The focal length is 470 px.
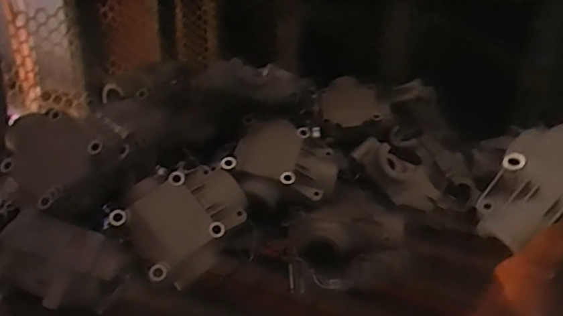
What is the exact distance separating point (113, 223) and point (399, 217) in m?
0.361

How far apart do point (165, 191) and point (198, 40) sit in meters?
0.694

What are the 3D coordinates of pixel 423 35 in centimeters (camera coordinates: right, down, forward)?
(28.6, -24.6, 95.1)

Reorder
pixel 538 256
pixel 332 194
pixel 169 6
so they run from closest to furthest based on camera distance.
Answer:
pixel 538 256, pixel 332 194, pixel 169 6

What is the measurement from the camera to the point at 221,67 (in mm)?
660

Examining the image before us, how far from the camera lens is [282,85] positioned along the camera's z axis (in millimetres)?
698

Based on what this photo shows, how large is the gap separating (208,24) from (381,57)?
46.5 cm

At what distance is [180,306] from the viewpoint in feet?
1.844

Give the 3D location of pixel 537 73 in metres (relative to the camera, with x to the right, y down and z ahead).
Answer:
(0.458, -0.151, 0.845)

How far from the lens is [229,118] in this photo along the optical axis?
679 millimetres

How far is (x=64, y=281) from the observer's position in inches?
18.16

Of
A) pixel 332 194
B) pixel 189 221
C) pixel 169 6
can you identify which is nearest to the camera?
pixel 189 221

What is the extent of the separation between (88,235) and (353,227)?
315mm

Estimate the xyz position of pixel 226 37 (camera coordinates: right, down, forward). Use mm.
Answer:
(-135, -299, 1171)

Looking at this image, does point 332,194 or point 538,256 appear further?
point 332,194

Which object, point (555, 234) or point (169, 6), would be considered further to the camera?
point (169, 6)

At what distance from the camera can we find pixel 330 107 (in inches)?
31.01

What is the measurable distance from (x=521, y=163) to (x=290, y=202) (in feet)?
0.957

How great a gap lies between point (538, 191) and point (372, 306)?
24.2cm

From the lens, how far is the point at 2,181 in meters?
0.633

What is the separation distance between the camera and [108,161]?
562mm

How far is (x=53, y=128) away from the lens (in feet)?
1.926

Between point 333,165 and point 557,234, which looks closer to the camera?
point 557,234
